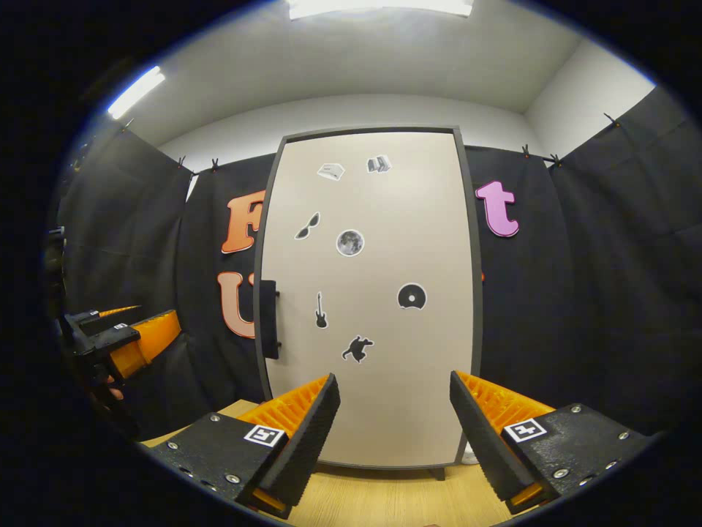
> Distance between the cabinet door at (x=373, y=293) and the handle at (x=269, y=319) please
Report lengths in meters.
0.183 meters
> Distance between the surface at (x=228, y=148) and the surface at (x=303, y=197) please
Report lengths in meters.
1.740 meters
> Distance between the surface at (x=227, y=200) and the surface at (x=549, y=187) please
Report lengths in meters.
1.608 meters
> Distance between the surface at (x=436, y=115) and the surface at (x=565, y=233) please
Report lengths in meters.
1.618 meters
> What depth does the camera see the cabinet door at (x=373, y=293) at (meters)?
0.380 meters
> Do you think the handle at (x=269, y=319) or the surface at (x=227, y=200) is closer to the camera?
the handle at (x=269, y=319)
